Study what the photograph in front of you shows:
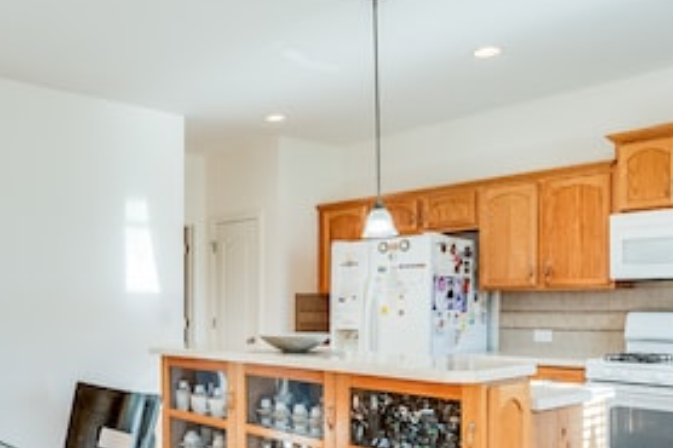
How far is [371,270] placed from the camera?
519 centimetres

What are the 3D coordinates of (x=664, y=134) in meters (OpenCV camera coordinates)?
(1.79, -0.48, 4.38)

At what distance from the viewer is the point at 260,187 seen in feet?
19.3

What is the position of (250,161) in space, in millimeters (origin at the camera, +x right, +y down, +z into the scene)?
(-779, -533, 5993)

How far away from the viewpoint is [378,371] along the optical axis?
8.17 feet

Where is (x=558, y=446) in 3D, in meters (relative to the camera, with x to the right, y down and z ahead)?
(0.79, 0.83, 2.65)

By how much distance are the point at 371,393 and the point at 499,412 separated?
1.66ft

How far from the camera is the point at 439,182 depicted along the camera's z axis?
569 cm

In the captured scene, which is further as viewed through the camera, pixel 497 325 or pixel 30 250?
pixel 497 325

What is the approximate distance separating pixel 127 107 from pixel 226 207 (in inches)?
68.1

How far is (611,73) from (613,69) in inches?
4.2

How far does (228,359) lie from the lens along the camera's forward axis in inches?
121

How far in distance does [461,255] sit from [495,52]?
1519 mm

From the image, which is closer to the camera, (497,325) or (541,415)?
(541,415)

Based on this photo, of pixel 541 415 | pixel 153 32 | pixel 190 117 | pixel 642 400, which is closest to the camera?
pixel 541 415

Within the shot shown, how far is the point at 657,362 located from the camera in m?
4.33

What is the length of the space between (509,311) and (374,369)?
2.99m

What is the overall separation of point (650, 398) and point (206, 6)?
3095 mm

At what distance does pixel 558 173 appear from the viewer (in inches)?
189

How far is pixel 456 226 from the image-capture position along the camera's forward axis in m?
5.27

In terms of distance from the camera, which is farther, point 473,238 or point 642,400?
point 473,238

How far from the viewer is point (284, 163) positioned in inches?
230

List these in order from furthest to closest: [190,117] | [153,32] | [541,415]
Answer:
[190,117], [153,32], [541,415]
